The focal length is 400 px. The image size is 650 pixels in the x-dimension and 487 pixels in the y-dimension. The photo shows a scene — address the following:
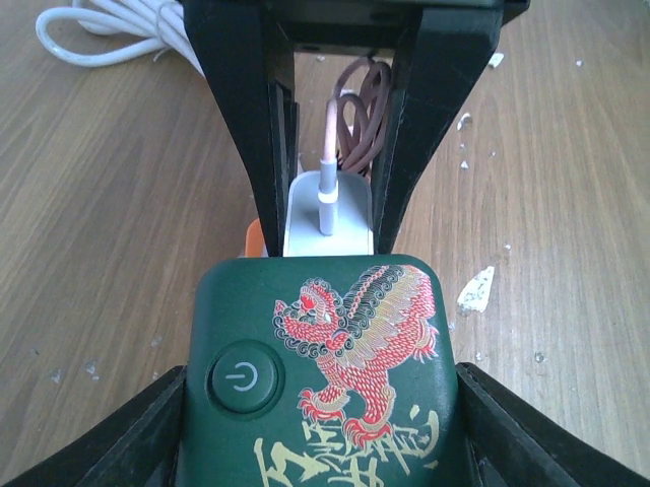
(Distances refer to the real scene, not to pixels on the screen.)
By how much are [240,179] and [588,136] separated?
211 millimetres

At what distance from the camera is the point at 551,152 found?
234 mm

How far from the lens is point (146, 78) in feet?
0.856

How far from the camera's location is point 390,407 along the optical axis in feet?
0.249

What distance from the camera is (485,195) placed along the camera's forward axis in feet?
0.720

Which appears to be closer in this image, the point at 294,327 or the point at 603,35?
the point at 294,327

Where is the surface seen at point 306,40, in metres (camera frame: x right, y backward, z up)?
(-0.006, -0.126, 0.066)

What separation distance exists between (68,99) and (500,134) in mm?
271

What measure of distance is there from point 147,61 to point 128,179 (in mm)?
100

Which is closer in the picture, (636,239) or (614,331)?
(614,331)

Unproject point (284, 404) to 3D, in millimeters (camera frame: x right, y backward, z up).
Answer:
(-7, -76, -30)

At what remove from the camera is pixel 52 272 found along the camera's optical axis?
0.196 metres

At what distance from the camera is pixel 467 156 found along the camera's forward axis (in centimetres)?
23.2

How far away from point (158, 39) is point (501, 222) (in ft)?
0.799

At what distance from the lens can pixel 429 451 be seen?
7.3 centimetres

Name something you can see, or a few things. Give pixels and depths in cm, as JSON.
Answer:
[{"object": "socket", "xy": [325, 346], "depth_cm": 8.1}]

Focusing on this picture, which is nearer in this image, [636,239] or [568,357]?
[568,357]

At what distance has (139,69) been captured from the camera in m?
0.265
